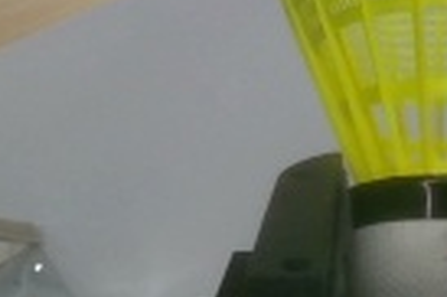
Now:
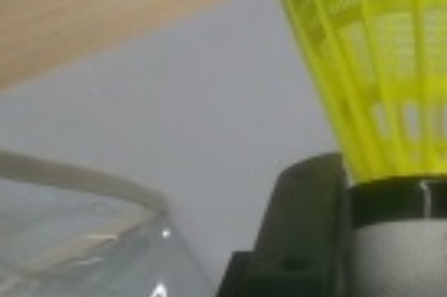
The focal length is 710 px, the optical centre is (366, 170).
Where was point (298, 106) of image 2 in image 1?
[186, 117]
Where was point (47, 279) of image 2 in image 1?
out of view
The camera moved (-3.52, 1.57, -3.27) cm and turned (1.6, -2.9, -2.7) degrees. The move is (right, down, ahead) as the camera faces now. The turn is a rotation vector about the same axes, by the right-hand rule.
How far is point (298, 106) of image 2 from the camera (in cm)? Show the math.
Same point in image 1: (186, 117)
Lens distortion: small
Corrected for the turn = (186, 117) rotated by (-1.6, 2.9, 2.7) degrees = (226, 130)
Shift in x = 226 − 298 = -72 px
Pixels from centre = 226 − 366 = -140 px
Depth = (focal length × move right − pixels from centre × move ahead) / shift = (710 × (-3.52) − (-140) × (-3.27)) / (-72) = (-2499.2 − 457.8) / (-72) = -2957 / (-72) = 41.1 cm
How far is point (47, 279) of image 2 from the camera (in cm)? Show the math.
Same point in image 1: out of view, so can't triangulate
Depth by eye ≈ 33.5 cm
